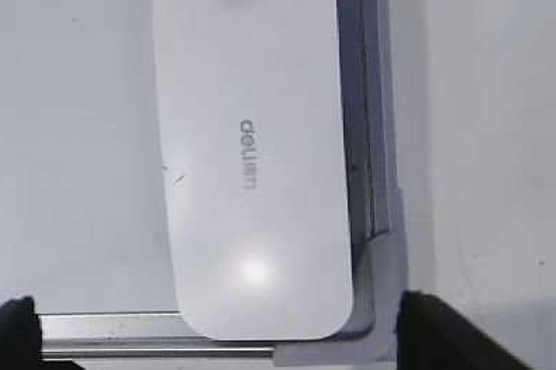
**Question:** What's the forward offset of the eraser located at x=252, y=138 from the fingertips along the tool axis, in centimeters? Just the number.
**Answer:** 10.9

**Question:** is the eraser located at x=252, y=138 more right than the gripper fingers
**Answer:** yes

